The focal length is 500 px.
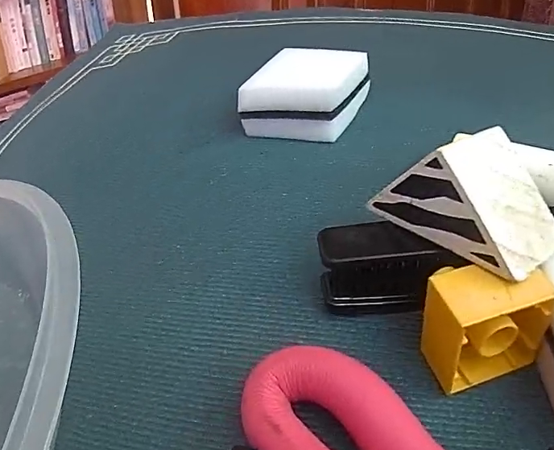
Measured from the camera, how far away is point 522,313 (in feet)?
0.385

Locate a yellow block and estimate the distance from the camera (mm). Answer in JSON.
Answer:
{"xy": [485, 326], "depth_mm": 118}

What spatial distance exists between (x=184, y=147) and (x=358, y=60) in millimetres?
98

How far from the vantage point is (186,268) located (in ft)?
0.599

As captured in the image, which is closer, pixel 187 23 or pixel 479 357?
pixel 479 357

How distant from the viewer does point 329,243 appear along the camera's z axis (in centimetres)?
14.3

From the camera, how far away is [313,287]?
0.165 m

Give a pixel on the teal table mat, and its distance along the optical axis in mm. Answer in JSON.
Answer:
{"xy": [216, 229], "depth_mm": 197}

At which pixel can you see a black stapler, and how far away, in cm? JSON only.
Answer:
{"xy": [385, 266], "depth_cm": 13.9}

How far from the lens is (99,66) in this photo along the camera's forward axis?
0.415 metres

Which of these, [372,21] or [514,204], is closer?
[514,204]

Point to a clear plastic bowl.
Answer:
[31,390]

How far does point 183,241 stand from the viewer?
0.195m

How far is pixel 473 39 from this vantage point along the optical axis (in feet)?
1.177

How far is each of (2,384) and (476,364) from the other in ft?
0.522

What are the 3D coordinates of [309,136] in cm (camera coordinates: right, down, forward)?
(1.4, -4.3, 23.5)

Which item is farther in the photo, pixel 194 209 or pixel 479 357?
pixel 194 209

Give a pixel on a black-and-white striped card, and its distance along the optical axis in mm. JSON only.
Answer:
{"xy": [473, 209], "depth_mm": 118}

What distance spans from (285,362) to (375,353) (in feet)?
0.100

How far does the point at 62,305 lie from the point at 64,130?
0.219 m

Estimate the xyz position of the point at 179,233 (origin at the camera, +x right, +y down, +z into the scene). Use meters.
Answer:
(-0.040, 0.002, 0.200)

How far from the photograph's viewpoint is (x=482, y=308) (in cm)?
11.2
